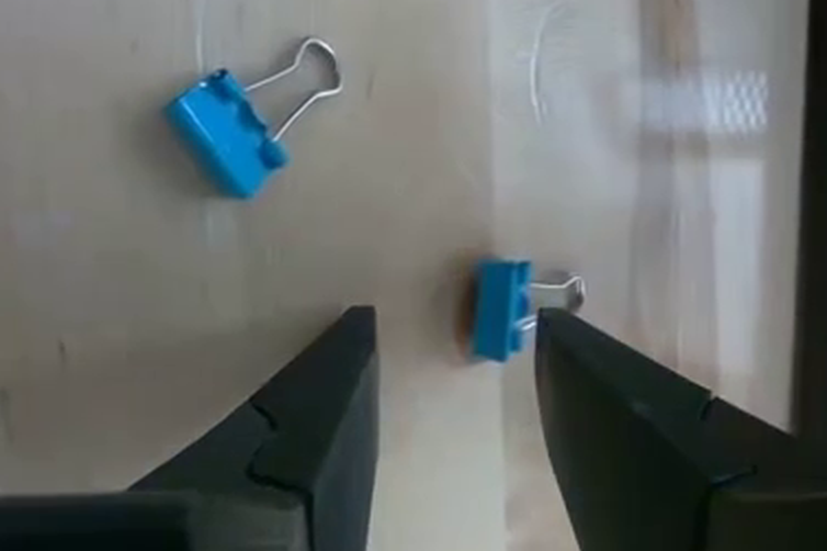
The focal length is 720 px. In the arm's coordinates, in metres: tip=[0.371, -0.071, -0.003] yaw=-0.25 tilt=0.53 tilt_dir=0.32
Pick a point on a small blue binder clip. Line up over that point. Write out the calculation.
Small blue binder clip: pixel (499, 308)
Where the gripper would land: (449, 325)
Offset right in the picture ≈ 0.005 m
Offset up in the picture ≈ 0.003 m
Picture right, in the arm's axes = (cos(yaw), sin(yaw)) = (cos(-0.25), sin(-0.25)) = (0.969, -0.247)
Picture up, in the arm's axes = (-sin(yaw), cos(yaw)) = (0.247, 0.969)
Move = offset right × picture right + offset up × picture up = 0.005 × (0.969, -0.247) + 0.003 × (0.247, 0.969) = (0.006, 0.002) m
Goal = tip + move = (0.371, -0.071) + (0.006, 0.002) = (0.377, -0.069) m
Length of the move = √(0.006² + 0.002²) = 0.006 m
Lined up already (within 0.02 m)? 0.006 < 0.02, so yes
